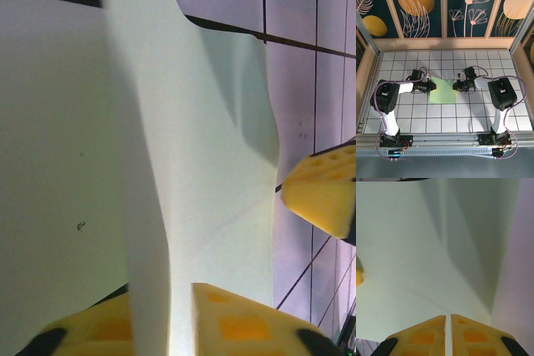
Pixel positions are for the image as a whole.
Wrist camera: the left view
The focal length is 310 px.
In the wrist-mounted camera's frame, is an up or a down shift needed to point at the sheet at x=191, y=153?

Up

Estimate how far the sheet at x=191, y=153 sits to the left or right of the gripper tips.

Right by 0.6 cm

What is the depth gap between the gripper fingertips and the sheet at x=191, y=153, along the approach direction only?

6.3 cm

